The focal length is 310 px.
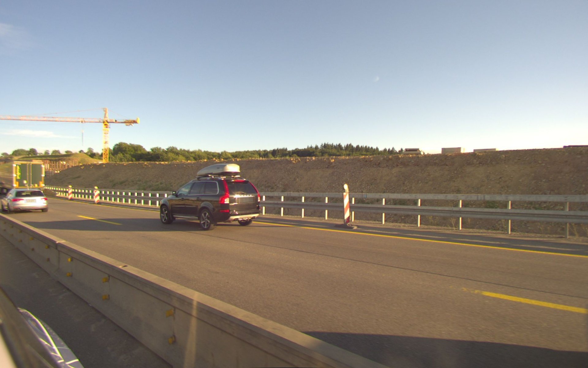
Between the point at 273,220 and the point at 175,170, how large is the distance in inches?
1337

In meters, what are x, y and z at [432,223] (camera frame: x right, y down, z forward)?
(6.88, 1.88, 14.70)

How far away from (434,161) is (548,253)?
1336 cm

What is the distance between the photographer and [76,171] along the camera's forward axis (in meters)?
65.9

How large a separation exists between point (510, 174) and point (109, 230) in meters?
18.2

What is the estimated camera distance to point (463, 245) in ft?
24.7

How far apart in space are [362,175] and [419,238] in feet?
41.8

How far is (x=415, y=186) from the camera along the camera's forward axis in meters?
17.8

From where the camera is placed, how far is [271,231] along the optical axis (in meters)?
10.4

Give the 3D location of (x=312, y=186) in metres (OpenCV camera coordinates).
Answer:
(1.72, 0.28, 22.53)

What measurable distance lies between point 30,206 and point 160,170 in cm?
2780

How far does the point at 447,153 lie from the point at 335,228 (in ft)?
44.8

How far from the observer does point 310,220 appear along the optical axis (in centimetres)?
1434

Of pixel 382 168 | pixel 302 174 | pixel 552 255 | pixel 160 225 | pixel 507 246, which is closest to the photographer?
pixel 552 255

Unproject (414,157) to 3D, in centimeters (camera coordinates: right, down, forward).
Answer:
(843, -166, 2068)

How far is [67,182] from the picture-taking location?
59.8 m

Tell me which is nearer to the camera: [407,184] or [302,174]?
[407,184]

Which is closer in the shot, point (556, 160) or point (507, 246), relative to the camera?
point (507, 246)

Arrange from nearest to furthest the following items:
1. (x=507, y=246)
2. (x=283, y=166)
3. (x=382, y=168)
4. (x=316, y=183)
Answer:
(x=507, y=246) → (x=382, y=168) → (x=316, y=183) → (x=283, y=166)

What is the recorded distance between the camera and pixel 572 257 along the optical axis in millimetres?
6032

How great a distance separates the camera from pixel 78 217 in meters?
16.1

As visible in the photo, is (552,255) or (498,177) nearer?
(552,255)

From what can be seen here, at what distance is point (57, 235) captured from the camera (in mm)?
10111
